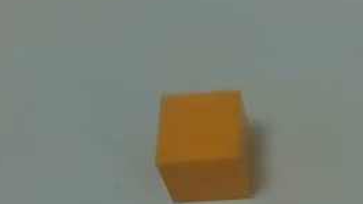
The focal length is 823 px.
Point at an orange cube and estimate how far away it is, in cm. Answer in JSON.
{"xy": [205, 144], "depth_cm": 37.6}
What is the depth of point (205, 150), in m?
0.375
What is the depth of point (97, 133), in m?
0.456
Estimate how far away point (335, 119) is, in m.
0.423
